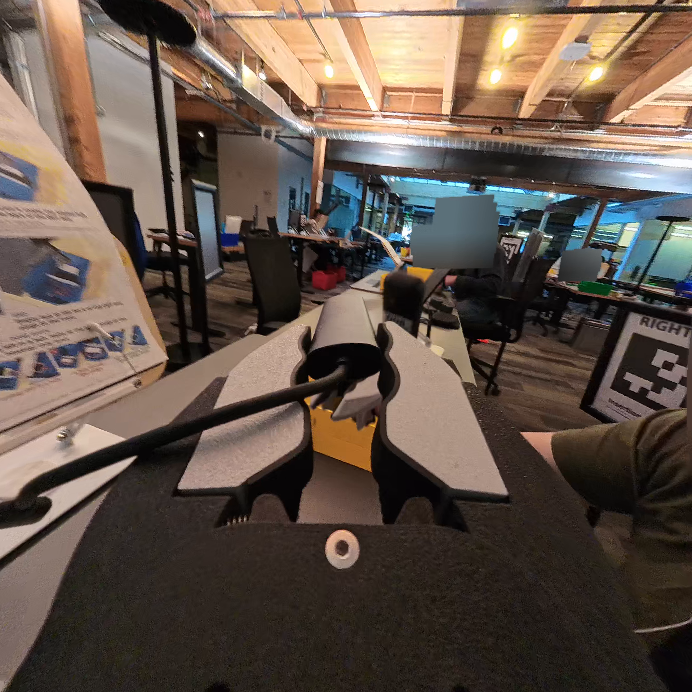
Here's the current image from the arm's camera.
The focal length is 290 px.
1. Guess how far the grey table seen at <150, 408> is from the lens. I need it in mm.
573
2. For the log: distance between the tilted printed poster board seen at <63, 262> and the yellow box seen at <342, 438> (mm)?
449
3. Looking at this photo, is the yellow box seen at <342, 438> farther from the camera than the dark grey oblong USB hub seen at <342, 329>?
Yes
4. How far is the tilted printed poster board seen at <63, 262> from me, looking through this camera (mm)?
357
